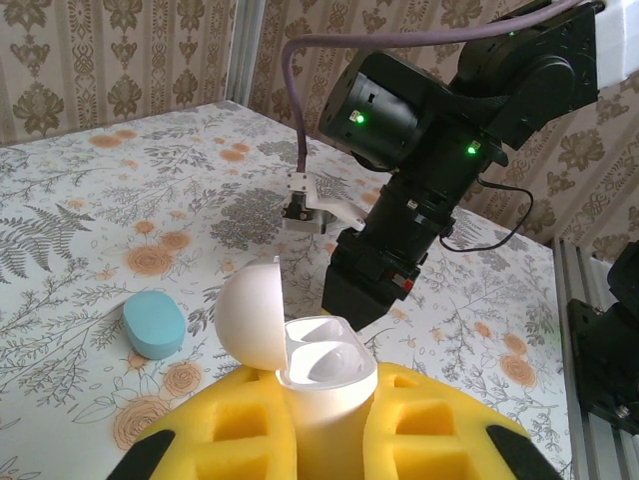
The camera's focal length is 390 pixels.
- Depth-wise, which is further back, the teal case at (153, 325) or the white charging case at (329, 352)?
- The teal case.
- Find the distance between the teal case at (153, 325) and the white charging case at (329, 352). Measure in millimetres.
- Approx. 261 mm.
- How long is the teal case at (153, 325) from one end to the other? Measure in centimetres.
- Approx. 6.0 cm.
